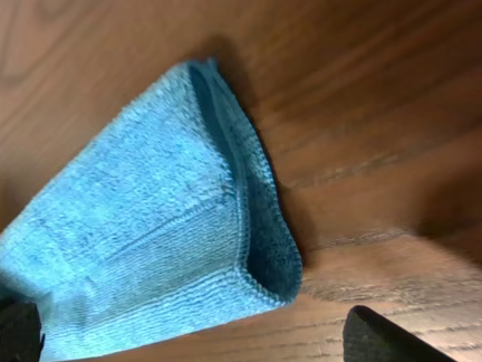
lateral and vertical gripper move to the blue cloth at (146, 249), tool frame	left 23mm; down 32mm
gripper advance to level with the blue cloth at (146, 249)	91mm
